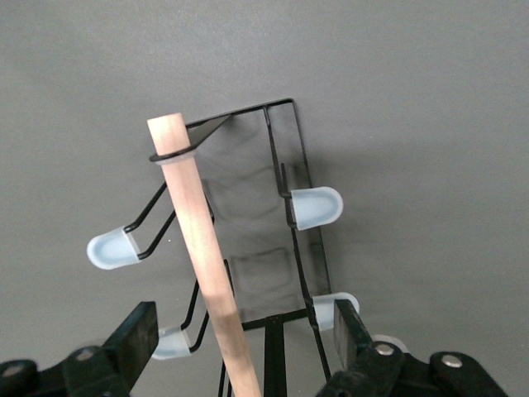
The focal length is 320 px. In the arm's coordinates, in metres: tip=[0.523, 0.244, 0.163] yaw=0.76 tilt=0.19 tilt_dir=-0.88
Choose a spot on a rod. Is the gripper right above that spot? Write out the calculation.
Rod: at (198, 231)
Spot straight below the gripper: (246, 323)
Error right in the image ≈ -0.016 m
Error up in the image ≈ 0.057 m
Image right, in the arm's axes = (cos(yaw), sin(yaw)) = (cos(0.76), sin(0.76)) = (0.725, 0.689)
Image up, in the arm's axes = (-sin(yaw), cos(yaw)) = (-0.689, 0.725)
Move = error right × image right + error up × image up = -0.016 × (0.725, 0.689) + 0.057 × (-0.689, 0.725) = (-0.051, 0.030) m
New position = tip + move = (0.523, 0.244) + (-0.051, 0.030) = (0.472, 0.274) m
Length of the move = √((-0.051)² + 0.030²) = 0.059 m
Lined up (within 0.02 m)? 0.059 ≥ 0.02, so no
